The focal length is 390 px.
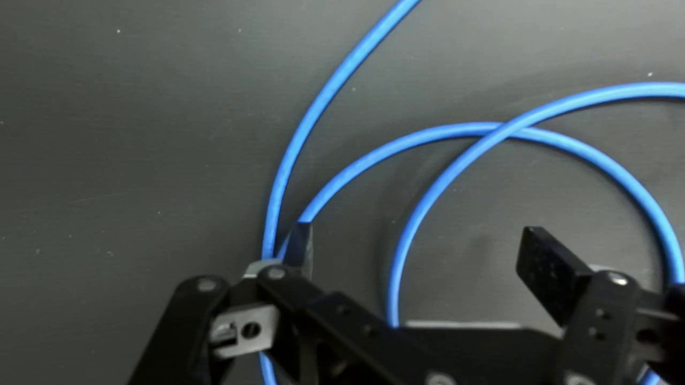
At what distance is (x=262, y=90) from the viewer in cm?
17.4

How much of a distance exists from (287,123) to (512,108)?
0.329 feet

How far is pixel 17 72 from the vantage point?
0.174 metres

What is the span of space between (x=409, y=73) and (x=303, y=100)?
48mm

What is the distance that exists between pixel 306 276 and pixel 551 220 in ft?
0.402

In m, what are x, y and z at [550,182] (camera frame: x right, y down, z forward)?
(0.095, -0.006, 0.182)

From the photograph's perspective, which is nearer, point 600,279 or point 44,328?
point 600,279

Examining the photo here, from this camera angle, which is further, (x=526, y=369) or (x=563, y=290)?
(x=563, y=290)

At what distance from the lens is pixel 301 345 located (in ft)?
0.318

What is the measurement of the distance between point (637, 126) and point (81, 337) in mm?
289

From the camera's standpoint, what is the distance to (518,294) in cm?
19.6

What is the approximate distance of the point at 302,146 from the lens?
0.179m

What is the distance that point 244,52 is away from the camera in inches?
6.72

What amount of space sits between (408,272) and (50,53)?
0.190 meters

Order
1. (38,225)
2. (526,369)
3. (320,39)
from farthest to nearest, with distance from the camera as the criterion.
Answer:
(38,225) → (320,39) → (526,369)

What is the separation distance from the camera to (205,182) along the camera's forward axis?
18.5 centimetres

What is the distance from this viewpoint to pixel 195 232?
19.1 centimetres

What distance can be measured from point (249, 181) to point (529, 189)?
131 millimetres

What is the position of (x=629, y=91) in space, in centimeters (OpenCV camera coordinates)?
(12.2, -4.4, 16.8)

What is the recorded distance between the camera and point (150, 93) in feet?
0.576

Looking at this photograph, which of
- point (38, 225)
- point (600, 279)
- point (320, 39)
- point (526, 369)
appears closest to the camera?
point (526, 369)

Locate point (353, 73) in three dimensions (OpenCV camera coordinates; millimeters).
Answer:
(4, -53, 172)
